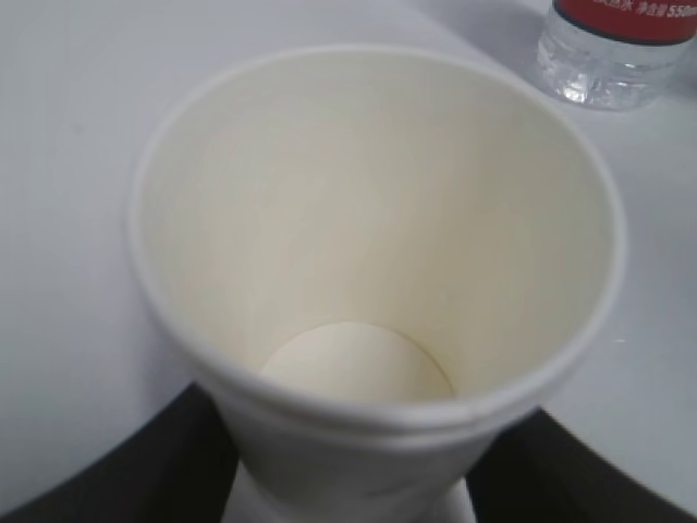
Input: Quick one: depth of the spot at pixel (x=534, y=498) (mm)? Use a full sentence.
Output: The spot at pixel (x=534, y=498) lies at roughly 72 mm from the camera.
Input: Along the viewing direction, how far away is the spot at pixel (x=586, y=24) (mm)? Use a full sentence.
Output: The spot at pixel (x=586, y=24) lies at roughly 213 mm from the camera.
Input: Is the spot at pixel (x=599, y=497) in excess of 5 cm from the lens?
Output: yes
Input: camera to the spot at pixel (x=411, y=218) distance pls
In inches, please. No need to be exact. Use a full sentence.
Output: The distance between the lens and the spot at pixel (x=411, y=218) is 5 in.
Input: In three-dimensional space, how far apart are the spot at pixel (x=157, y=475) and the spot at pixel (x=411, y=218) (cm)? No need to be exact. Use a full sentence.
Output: The segment joining the spot at pixel (x=157, y=475) and the spot at pixel (x=411, y=218) has a length of 7 cm.
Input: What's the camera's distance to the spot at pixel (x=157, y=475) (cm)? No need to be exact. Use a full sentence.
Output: The camera is separated from the spot at pixel (x=157, y=475) by 7 cm.
